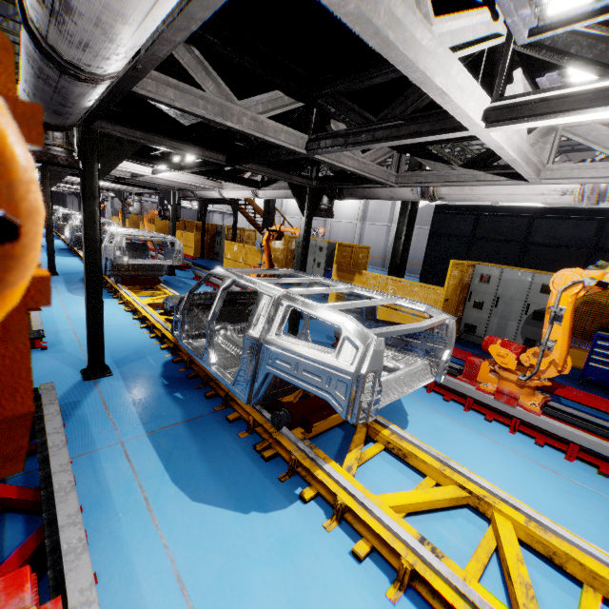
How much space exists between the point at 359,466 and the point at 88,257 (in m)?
4.37

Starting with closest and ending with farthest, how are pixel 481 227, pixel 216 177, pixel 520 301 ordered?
1. pixel 216 177
2. pixel 520 301
3. pixel 481 227

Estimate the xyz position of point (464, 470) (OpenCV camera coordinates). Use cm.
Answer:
(169, 175, 321)

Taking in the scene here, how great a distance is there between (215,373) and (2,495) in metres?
2.06

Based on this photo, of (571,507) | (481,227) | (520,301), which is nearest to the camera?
(571,507)

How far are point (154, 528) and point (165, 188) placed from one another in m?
12.0

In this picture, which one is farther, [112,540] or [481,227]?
[481,227]

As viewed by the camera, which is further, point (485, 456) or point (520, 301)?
point (520, 301)

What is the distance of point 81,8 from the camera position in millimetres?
1246

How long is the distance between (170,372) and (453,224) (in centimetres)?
1369

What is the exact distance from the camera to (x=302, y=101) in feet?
11.4

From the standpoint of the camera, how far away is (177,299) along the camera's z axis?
5.07m

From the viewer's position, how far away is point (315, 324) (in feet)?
28.0

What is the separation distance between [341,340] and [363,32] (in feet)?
6.05

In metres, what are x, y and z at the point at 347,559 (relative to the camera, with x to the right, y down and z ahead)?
(0.35, 2.03, 2.43)

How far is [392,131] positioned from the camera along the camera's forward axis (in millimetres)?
2889

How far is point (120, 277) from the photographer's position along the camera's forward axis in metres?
9.20

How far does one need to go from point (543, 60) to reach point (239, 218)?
152 feet

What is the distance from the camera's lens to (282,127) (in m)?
3.39

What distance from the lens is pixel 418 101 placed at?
106 inches

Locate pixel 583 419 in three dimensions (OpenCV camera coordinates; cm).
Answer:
(414, 170, 452)

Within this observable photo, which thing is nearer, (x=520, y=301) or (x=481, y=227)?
(x=520, y=301)

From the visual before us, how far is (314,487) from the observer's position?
2973 mm
